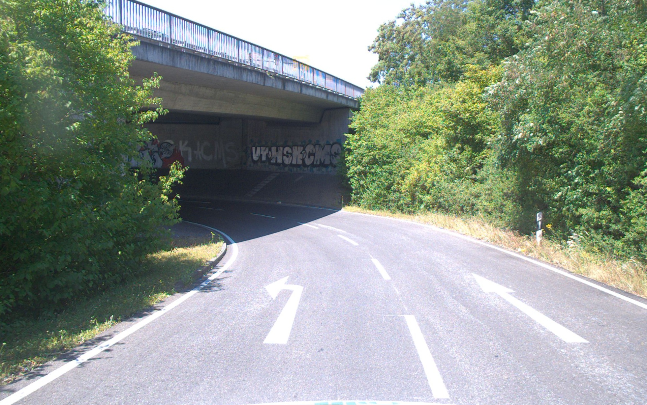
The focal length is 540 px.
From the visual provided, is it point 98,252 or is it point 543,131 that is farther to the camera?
point 543,131

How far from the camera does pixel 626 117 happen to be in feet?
32.3

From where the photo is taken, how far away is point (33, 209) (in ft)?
23.6

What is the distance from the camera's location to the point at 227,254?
48.9 ft

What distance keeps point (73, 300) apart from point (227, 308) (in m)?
2.66

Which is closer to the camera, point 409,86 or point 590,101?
point 590,101

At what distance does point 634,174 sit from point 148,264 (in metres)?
9.64

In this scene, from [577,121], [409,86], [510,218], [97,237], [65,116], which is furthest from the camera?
[409,86]

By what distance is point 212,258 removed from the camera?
12720 mm

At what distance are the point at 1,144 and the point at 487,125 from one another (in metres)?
21.8

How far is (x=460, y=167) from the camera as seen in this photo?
2387 cm

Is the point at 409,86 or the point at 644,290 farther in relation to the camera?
the point at 409,86

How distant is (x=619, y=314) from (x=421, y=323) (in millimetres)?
2710

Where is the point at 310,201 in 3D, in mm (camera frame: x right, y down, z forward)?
(-1137, 142, 34144)

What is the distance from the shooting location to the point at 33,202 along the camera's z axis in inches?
297

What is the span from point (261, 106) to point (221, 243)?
13811 millimetres

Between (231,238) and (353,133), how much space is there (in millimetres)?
20120

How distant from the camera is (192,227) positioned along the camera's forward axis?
925 inches

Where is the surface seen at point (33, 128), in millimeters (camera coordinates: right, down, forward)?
(-3328, -760, 6125)

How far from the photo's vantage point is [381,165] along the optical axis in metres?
28.8

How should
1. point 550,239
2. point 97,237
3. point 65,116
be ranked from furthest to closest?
point 550,239
point 97,237
point 65,116

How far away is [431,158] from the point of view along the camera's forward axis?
1000 inches

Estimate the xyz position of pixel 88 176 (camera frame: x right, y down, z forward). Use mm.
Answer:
(-3653, -338, 8285)
